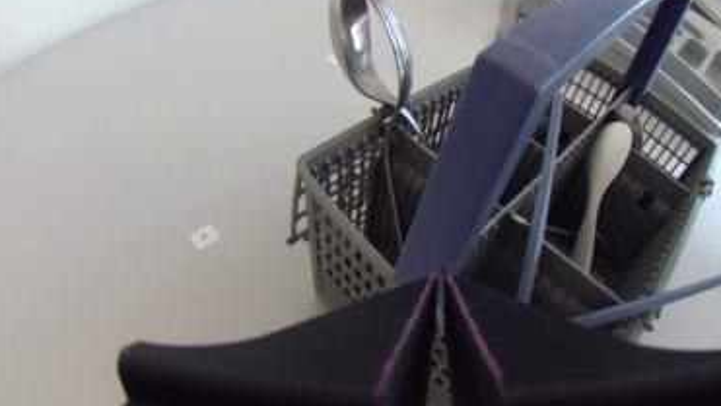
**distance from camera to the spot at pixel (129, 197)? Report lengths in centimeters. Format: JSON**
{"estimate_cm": 30.9}

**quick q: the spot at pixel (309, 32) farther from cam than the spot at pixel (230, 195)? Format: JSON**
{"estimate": true}

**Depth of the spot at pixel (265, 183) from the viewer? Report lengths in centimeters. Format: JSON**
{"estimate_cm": 32.7}

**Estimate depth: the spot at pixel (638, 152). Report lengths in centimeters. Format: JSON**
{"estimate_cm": 21.2}

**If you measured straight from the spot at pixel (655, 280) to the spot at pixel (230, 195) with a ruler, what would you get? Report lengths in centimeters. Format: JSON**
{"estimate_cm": 27.8}

